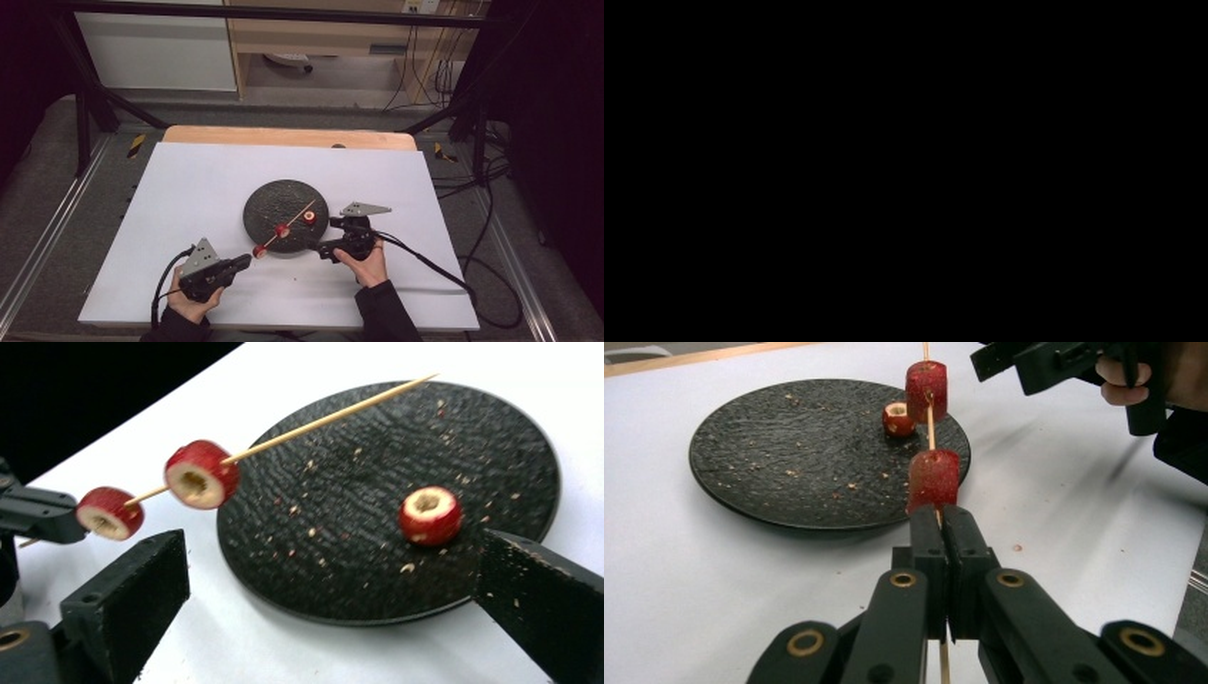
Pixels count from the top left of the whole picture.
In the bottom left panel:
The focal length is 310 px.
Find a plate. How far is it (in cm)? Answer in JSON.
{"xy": [331, 530], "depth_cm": 19.5}
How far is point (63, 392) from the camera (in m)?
0.609
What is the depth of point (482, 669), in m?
0.133
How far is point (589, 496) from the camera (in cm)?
16.6
